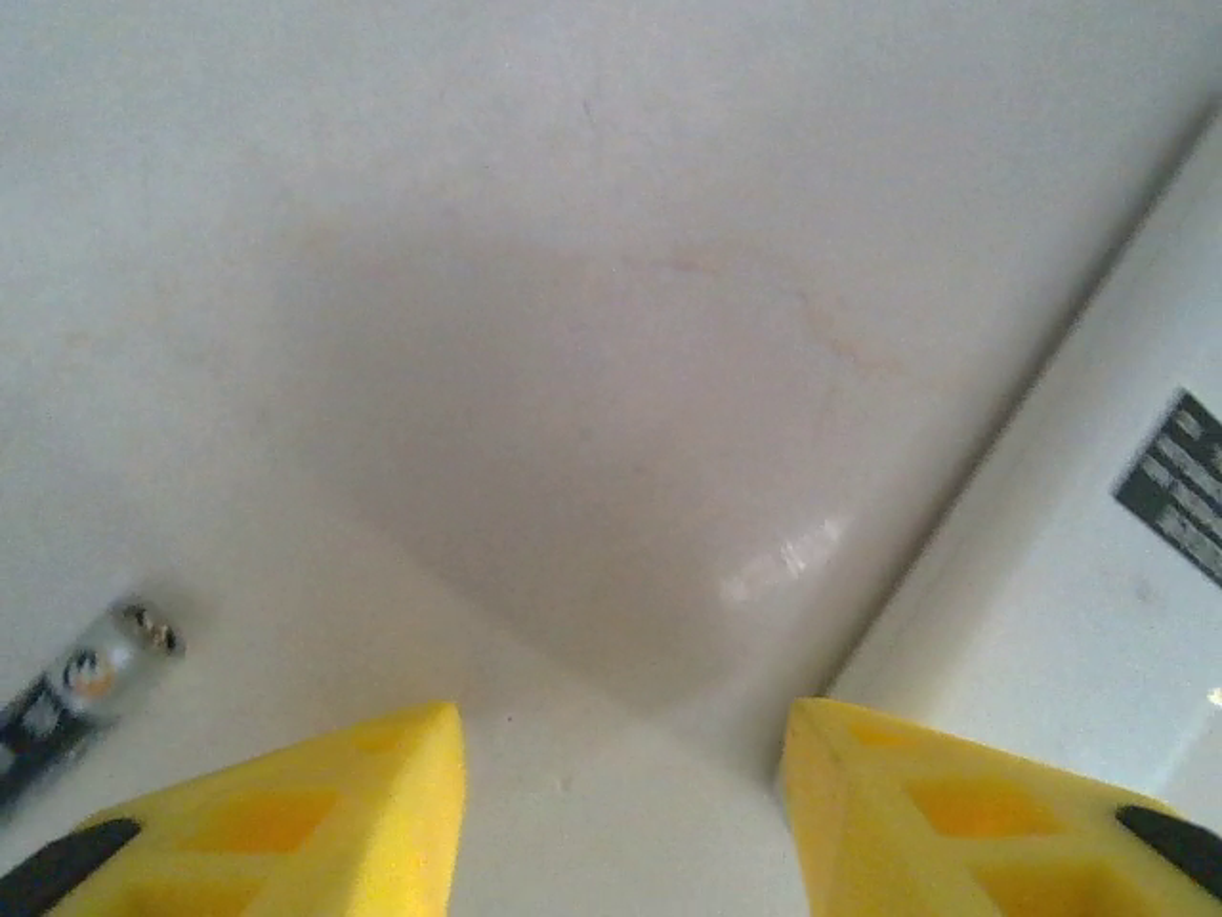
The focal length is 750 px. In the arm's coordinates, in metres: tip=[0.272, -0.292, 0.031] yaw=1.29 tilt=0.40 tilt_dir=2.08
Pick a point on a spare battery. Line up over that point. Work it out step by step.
Spare battery: pixel (115, 660)
Going straight down, the gripper lands at: (599, 692)
Error right in the image: about -0.056 m
Error up in the image: about 0.015 m
Image right, in the arm's axes = (cos(yaw), sin(yaw)) = (cos(1.29), sin(1.29)) = (0.277, 0.961)
Image up, in the arm's axes = (-sin(yaw), cos(yaw)) = (-0.961, 0.277)
Move = error right * image right + error up * image up = -0.056 * (0.277, 0.961) + 0.015 * (-0.961, 0.277) = (-0.030, -0.050) m
Target = tip + move = (0.272, -0.292) + (-0.030, -0.050) = (0.242, -0.342) m
Length of the move = sqrt((-0.030)^2 + (-0.050)^2) = 0.058 m
Lined up to begin with (within 0.02 m)? 0.058 >= 0.02, so no
